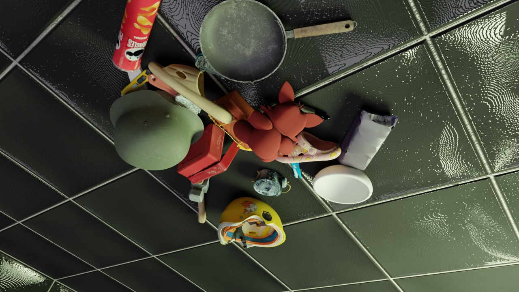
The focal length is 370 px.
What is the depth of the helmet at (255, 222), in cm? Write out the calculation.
Opposite edges: (217, 233), (285, 233)
Actual size parallel to the image plane ≈ 24.4 cm
Apparent size = 285 − 217 = 68 px
Depth = focal length × actual size / apparent size = 370 × 24.4 / 68 = 132.8 cm
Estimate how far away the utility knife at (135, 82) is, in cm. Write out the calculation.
Opposite edges: (122, 95), (148, 73)
Actual size parallel to the image plane ≈ 9.7 cm
Apparent size = √((148 − 122)² + (95 − 73)²) = 34 px
Depth = focal length × actual size / apparent size = 370 × 9.7 / 34 = 105.6 cm
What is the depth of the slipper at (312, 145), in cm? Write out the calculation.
Opposite edges: (276, 157), (341, 152)
Actual size parallel to the image plane ≈ 18.4 cm
Apparent size = √((341 − 276)² + (157 − 152)²) = 65 px
Depth = focal length × actual size / apparent size = 370 × 18.4 / 65 = 104.7 cm
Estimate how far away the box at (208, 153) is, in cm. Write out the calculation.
Opposite edges: (224, 133), (188, 179)
Actual size parallel to the image plane ≈ 17.7 cm
Apparent size = √((224 − 188)² + (179 − 133)²) = 58 px
Depth = focal length × actual size / apparent size = 370 × 17.7 / 58 = 112.9 cm
